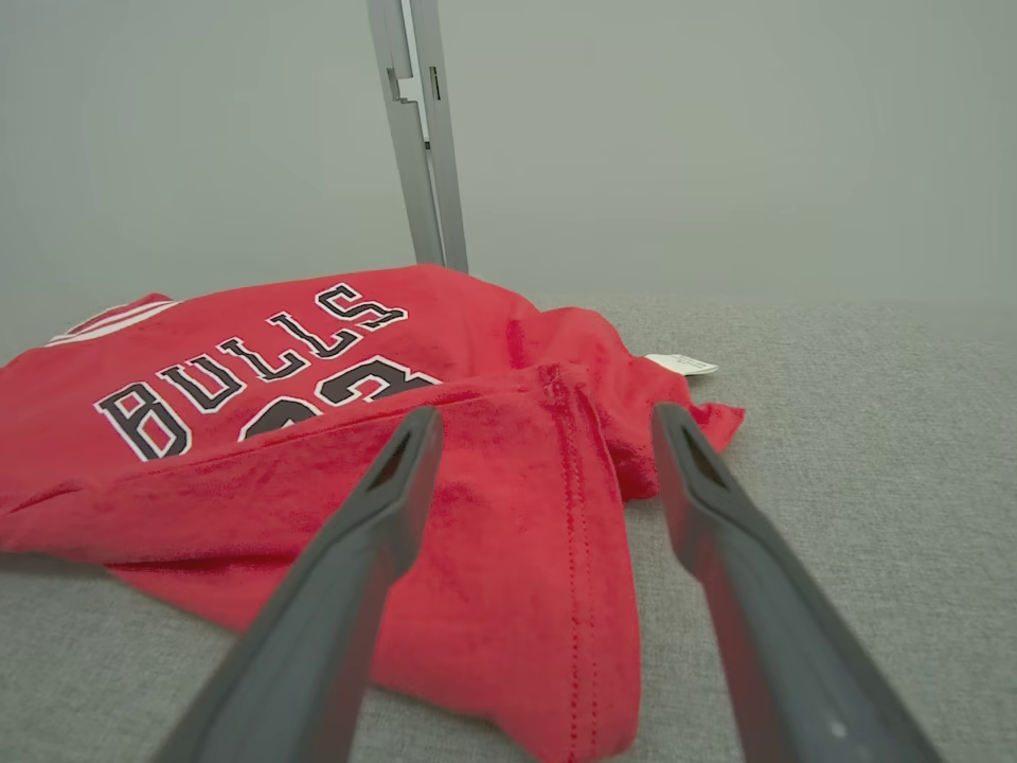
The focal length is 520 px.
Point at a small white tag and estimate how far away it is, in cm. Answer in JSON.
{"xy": [689, 367], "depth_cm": 27.7}
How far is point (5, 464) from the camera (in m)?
0.23
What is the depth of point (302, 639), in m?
0.06
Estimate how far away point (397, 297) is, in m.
0.33
